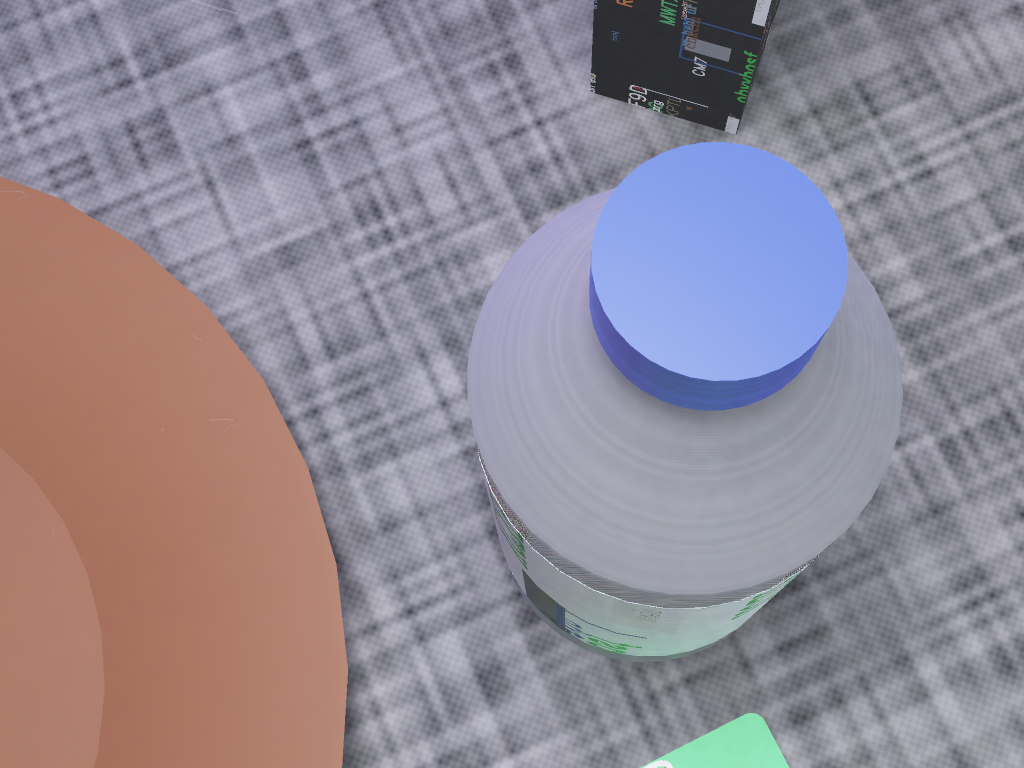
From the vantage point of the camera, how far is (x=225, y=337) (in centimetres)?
31.7

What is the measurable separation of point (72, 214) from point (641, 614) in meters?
0.178

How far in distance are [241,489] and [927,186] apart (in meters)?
0.179

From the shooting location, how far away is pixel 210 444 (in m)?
0.312

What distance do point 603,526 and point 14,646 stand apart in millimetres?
173

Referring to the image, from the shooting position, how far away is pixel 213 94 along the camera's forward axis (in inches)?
13.82

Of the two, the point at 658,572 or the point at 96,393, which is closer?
the point at 658,572

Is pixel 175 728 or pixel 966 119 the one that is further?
pixel 966 119

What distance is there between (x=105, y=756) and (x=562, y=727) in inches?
3.93

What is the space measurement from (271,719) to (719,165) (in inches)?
7.02

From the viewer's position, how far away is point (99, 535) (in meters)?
0.314

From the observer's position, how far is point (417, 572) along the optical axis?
12.41 inches

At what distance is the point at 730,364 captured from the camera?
159 millimetres

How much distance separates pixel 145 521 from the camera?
31.1 cm

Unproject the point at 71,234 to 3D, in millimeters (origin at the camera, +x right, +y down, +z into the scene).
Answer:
(-104, -35, 326)

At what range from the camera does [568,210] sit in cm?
21.6

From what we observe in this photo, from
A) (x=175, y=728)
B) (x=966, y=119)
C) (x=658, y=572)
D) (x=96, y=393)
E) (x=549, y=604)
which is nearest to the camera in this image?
(x=658, y=572)

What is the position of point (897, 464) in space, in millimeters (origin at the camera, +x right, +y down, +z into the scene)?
(89, 18, 318)

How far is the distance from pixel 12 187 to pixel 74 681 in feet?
0.383

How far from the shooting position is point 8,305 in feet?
1.065

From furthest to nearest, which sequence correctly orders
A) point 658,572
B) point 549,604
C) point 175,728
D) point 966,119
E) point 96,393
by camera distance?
point 966,119 → point 96,393 → point 175,728 → point 549,604 → point 658,572

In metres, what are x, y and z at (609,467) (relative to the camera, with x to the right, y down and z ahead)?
(0.013, 0.011, 0.188)
